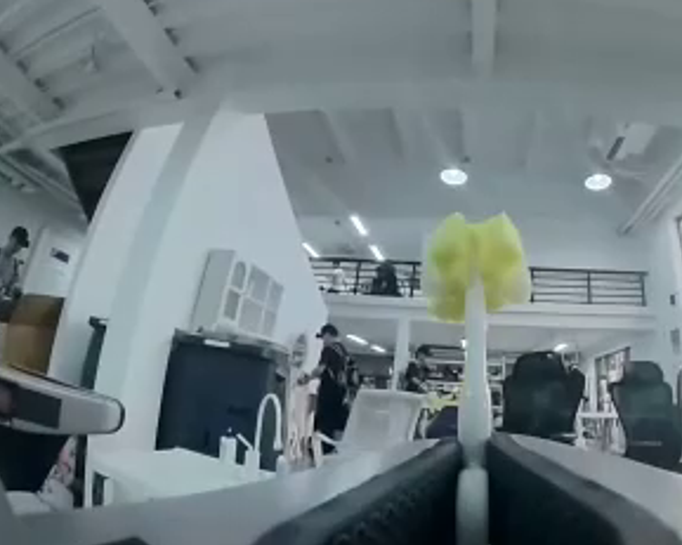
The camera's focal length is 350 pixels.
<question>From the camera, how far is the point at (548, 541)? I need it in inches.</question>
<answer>2.4 in</answer>
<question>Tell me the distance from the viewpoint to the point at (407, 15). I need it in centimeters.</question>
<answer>152.2 cm</answer>
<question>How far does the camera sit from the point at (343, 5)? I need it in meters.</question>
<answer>1.591 m</answer>
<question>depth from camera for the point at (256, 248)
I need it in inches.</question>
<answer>155.3 in</answer>
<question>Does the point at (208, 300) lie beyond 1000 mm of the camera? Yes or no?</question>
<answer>yes</answer>
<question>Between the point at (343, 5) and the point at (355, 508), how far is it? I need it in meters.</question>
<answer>2.046 m</answer>
